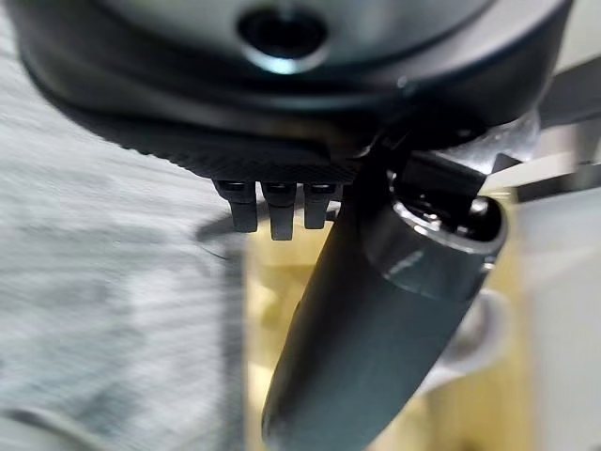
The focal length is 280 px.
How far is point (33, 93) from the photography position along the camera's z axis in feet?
0.97

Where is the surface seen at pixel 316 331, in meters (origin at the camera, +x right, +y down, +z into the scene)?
(0.001, 0.022, 0.067)

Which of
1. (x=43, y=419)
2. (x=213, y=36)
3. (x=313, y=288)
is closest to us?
(x=213, y=36)

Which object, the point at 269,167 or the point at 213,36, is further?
the point at 269,167

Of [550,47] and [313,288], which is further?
[313,288]

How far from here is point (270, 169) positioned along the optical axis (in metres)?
0.08

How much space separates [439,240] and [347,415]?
5.2 cm

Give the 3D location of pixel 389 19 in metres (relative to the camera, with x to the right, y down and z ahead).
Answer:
(0.010, -0.030, 0.039)

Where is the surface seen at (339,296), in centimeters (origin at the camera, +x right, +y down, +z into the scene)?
(0.5, 1.3, 6.1)

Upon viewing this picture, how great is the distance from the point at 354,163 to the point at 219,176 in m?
0.04

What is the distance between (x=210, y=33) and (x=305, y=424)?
88mm

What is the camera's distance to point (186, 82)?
0.04m

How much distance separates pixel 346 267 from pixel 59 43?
0.06 m

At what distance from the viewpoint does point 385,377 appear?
6.4cm

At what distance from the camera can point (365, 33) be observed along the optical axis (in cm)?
4.1

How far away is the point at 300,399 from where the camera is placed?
7.5 cm

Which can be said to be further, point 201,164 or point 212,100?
point 201,164

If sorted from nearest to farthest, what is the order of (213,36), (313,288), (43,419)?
(213,36)
(313,288)
(43,419)

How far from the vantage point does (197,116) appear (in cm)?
5.1

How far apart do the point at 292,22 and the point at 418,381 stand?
0.07 m

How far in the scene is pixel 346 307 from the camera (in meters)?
0.06

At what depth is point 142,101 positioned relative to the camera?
48 mm

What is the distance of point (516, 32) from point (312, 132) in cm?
3.4
